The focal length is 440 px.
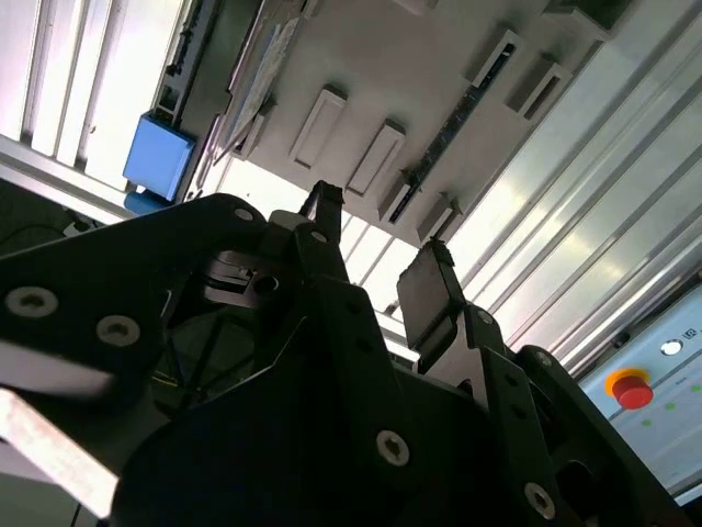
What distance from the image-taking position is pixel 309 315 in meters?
0.088

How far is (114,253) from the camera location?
0.253 ft

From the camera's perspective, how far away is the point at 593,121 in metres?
0.306

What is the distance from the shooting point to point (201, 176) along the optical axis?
181 mm

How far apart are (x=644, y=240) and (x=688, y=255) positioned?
0.142 feet

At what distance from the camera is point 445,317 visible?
5.05 inches

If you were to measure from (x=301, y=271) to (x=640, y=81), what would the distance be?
1.017 feet

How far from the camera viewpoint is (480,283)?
37.9cm

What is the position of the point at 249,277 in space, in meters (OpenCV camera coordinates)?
(-0.024, 0.004, 0.104)

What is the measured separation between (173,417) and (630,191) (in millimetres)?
369

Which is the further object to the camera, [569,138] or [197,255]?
[569,138]

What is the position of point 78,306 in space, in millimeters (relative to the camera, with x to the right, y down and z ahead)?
(-40, 7, 65)

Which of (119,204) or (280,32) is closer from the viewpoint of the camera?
(280,32)

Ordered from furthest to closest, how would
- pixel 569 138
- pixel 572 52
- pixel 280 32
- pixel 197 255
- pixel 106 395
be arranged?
pixel 569 138
pixel 572 52
pixel 280 32
pixel 197 255
pixel 106 395

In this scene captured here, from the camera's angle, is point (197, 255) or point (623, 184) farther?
point (623, 184)

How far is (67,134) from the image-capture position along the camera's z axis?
1.045ft

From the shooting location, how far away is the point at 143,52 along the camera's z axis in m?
0.289

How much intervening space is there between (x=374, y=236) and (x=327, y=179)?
2.54 inches

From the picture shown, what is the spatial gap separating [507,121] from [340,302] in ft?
0.863

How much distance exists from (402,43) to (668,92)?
188mm

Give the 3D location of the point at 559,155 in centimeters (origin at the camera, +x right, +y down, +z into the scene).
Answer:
(15.6, -7.8, 31.9)

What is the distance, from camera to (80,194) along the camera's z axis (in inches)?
13.56

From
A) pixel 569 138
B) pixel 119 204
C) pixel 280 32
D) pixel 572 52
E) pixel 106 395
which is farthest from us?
pixel 119 204
